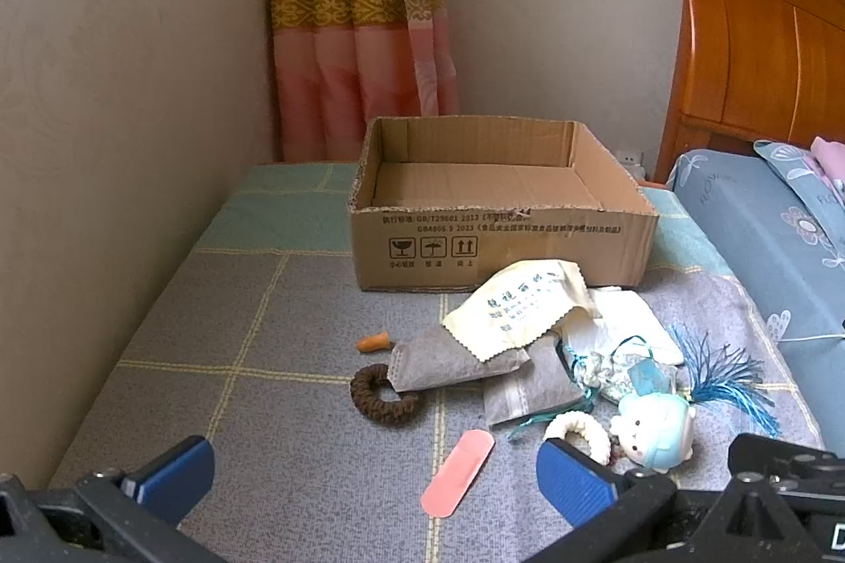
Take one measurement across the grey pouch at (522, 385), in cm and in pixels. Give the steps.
True size ≈ 5.9 cm
Opposite edges: (484, 403), (565, 366)
Size in pixels = √((565 − 484)² + (403 − 366)²) = 89 px
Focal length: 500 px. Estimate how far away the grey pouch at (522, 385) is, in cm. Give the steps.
Depth = focal length × true size / size in pixels = 500 × 5.9 / 89 = 33.1 cm
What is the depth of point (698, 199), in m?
0.931
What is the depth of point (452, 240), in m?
0.379
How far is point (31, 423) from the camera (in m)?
0.277
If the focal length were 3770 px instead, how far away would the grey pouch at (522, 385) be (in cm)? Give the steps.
Depth = focal length × true size / size in pixels = 3770 × 5.9 / 89 = 249.9 cm
